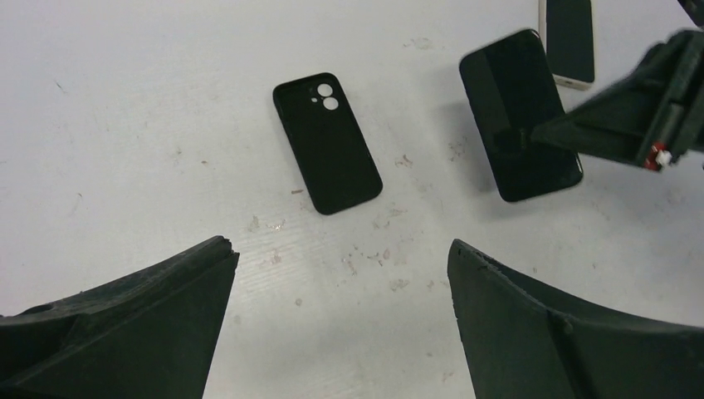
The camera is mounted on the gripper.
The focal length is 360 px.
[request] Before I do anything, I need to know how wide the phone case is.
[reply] 3.1 inches
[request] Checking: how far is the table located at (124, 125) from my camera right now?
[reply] 14.1 inches
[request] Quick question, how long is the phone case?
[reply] 6.1 inches
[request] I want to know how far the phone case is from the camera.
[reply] 15.2 inches
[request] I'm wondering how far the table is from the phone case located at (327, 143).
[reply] 8.1 inches
